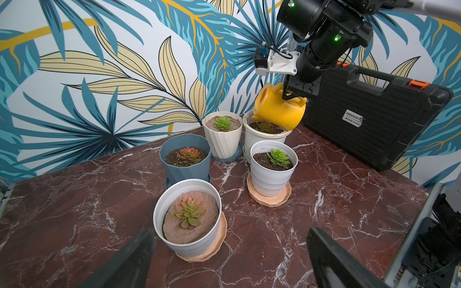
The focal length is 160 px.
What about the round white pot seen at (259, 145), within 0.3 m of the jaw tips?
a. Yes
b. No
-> b
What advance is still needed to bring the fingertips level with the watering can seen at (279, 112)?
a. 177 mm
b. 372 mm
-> b
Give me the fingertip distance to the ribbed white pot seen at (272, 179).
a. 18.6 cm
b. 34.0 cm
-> b
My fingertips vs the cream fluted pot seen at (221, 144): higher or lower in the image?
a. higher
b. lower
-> b
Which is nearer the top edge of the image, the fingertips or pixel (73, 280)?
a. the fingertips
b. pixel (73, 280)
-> a
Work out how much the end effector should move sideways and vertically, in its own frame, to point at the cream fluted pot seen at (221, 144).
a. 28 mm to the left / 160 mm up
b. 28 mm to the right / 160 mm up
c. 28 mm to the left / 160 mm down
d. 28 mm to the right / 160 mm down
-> c
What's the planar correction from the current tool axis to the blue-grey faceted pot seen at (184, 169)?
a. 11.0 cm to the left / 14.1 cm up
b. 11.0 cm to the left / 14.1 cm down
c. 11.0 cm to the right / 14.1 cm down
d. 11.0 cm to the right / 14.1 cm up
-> b
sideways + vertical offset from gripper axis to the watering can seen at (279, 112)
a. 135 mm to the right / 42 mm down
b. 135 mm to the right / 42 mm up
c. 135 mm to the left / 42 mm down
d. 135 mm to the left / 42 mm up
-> a
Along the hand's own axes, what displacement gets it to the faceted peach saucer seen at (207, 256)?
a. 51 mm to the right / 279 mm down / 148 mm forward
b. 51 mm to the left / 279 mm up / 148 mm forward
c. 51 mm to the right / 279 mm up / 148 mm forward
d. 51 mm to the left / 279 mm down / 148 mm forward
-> d
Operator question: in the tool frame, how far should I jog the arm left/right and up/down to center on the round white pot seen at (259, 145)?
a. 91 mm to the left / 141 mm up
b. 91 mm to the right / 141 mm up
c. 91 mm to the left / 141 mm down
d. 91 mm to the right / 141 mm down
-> d
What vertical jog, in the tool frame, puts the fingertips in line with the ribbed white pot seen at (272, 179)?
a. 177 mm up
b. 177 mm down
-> b
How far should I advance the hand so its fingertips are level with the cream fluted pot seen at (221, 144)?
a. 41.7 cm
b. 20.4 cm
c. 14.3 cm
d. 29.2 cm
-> a
